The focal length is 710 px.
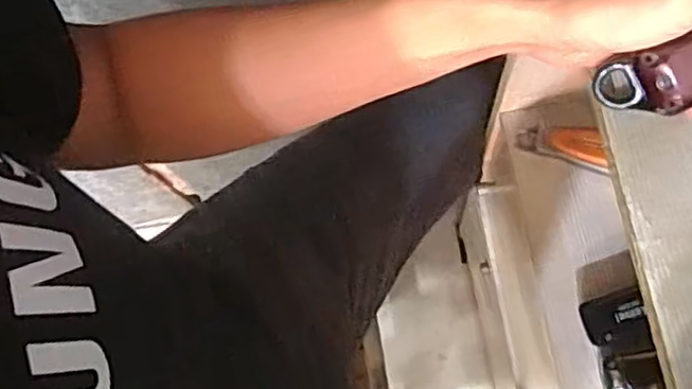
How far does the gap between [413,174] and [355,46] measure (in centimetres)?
34.3

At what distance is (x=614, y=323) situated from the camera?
1.780 ft

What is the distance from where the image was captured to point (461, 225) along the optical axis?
122.1cm

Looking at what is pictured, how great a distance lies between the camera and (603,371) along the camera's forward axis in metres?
0.554

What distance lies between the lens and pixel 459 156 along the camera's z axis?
2.335 ft

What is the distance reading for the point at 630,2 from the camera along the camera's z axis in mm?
272

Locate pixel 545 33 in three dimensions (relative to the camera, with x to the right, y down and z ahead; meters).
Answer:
(0.089, -0.072, 0.305)

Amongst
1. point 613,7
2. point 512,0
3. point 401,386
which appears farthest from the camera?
point 401,386

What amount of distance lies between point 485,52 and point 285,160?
376 millimetres

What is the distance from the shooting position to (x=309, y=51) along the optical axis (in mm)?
362

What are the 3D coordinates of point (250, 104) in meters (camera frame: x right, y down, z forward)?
(-0.052, -0.050, 0.390)

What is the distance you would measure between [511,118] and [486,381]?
668 millimetres

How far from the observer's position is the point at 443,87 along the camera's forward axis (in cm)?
70.8

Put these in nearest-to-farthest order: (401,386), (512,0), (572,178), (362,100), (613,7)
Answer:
(613,7) → (512,0) → (362,100) → (572,178) → (401,386)

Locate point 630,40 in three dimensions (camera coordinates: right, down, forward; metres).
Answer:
(0.118, -0.064, 0.283)

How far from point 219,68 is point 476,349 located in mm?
917

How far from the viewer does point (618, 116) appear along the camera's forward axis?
0.333 metres

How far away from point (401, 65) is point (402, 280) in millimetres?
895

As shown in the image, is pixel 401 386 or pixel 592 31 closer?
pixel 592 31

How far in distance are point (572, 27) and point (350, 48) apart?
113 mm

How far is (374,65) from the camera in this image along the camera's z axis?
1.176ft

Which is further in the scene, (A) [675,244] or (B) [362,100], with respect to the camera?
(B) [362,100]

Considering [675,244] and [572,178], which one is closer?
[675,244]
